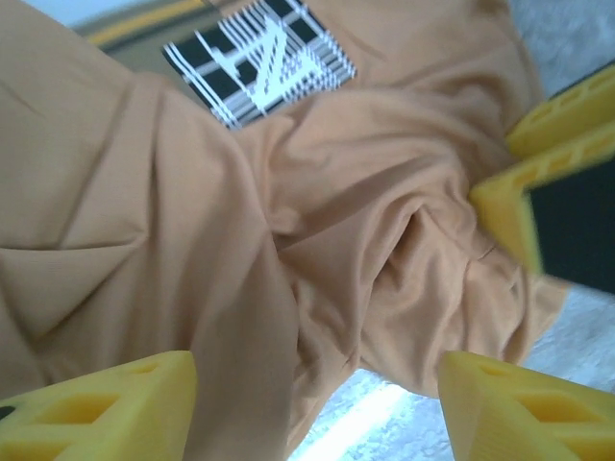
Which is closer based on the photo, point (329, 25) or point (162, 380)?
point (162, 380)

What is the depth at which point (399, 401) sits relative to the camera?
6.33 inches

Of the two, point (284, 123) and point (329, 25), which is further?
point (329, 25)

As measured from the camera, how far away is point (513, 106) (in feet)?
0.56

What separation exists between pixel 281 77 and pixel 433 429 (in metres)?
0.17

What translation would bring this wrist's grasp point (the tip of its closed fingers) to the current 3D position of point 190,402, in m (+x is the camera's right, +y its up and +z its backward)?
(-0.031, -0.007, 0.001)

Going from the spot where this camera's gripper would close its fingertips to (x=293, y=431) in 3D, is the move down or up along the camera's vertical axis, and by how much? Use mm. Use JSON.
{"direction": "down", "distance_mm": 39}

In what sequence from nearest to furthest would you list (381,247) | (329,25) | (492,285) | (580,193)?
1. (580,193)
2. (381,247)
3. (492,285)
4. (329,25)

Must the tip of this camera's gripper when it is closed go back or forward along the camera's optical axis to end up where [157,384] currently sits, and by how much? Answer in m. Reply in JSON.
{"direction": "back", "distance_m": 0.019}

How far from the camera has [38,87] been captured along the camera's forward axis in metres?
0.12

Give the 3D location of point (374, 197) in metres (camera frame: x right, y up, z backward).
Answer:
(0.022, 0.012, -0.137)

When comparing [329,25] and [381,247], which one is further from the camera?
[329,25]

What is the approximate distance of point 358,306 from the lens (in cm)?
13.5

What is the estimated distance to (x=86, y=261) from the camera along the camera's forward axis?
11.9 centimetres

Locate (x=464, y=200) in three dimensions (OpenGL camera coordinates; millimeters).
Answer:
(60, 12, -147)

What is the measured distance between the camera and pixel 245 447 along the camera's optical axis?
0.12 m

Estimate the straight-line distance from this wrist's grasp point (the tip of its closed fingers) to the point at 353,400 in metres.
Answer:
0.07

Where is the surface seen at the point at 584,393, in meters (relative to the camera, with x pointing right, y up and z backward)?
(0.050, -0.030, -0.069)

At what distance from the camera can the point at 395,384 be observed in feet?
0.53

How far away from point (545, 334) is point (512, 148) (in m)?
0.10

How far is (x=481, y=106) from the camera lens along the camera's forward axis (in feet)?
0.54

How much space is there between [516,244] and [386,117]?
2.72 inches

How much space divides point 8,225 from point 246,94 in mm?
98

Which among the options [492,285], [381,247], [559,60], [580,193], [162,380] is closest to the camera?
[162,380]

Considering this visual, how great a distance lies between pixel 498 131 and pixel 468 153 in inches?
0.82

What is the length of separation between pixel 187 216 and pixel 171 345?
0.04 meters

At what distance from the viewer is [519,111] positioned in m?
0.17
